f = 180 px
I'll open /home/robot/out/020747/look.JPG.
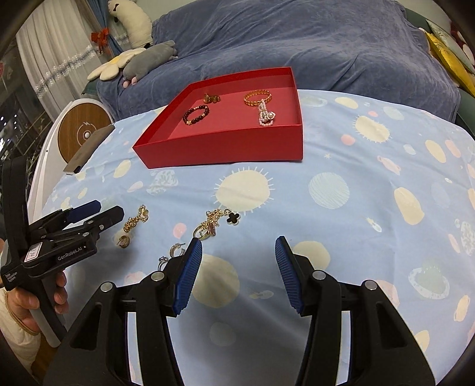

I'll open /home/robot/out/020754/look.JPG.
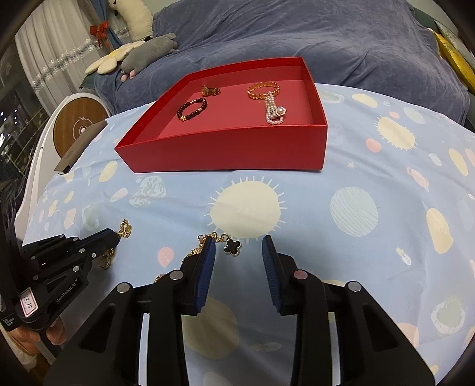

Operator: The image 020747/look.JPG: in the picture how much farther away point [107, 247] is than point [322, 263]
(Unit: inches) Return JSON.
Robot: {"answer_in": 2.5}
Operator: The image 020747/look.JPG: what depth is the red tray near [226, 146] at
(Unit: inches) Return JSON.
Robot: {"answer_in": 8.2}
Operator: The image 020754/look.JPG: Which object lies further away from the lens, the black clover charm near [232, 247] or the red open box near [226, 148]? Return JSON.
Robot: {"answer": "red open box"}
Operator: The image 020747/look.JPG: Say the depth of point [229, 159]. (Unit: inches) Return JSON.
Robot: {"answer_in": 8.9}
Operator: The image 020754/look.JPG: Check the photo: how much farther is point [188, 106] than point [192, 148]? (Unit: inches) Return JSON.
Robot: {"answer_in": 5.7}
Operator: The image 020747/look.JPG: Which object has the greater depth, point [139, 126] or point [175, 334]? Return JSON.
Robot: {"answer": "point [139, 126]"}
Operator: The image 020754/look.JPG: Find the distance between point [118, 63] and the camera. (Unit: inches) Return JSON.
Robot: {"answer_in": 32.0}
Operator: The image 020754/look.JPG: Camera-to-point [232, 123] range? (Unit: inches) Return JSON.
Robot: {"answer_in": 9.3}
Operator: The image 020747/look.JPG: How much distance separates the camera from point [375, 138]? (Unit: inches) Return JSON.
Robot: {"answer_in": 8.0}
